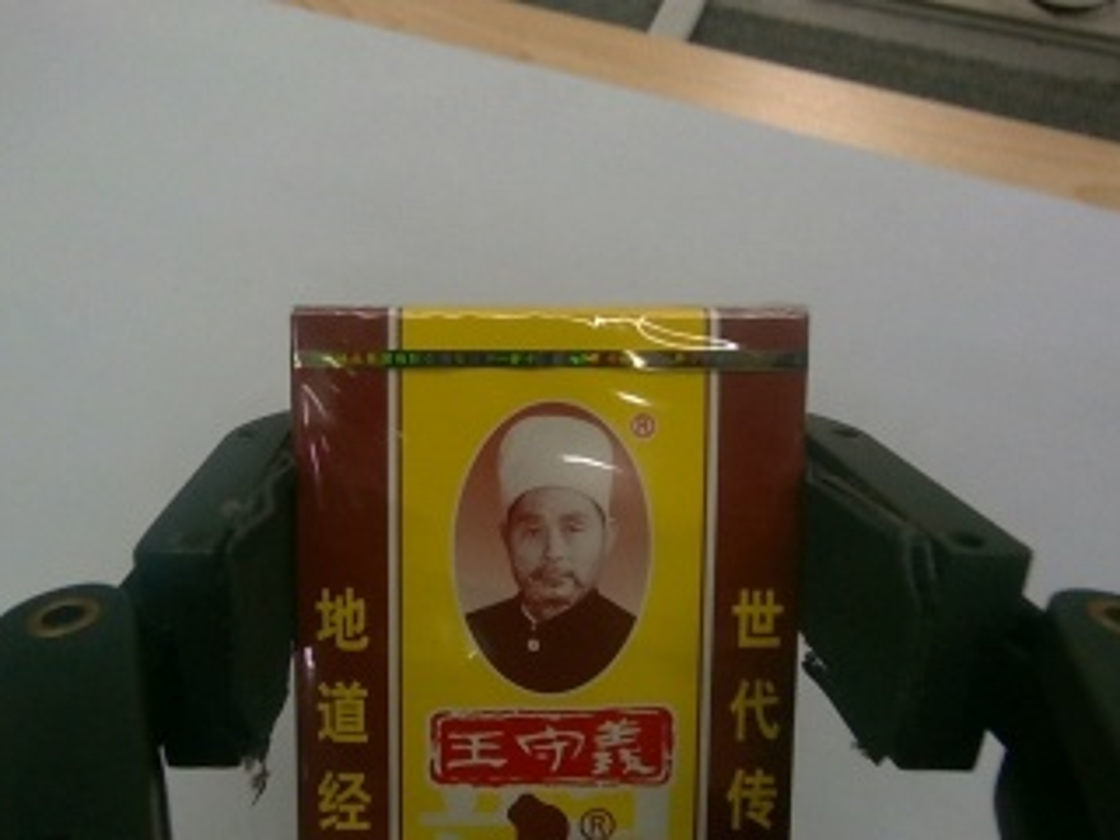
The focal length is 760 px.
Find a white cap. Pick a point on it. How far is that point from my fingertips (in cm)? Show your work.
Where the fingertips would meet: at (531, 463), depth ≈ 11.2 cm
White cap: at (558, 446), depth ≈ 8.2 cm
Ahead = object depth - fingertip depth = 8.2 - 11.2 = -3.0 cm
Right of the fingertips ≈ 0.1 cm
Down from the fingertips ≈ -0.4 cm
Straight-line distance = sqrt(ahead^2 + right^2 + down^2) = sqrt((-3.0)^2 + 0.1^2 + (-0.4)^2) = 3.0 cm
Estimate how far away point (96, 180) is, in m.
0.238
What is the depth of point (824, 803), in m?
0.151
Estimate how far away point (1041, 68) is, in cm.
124.7
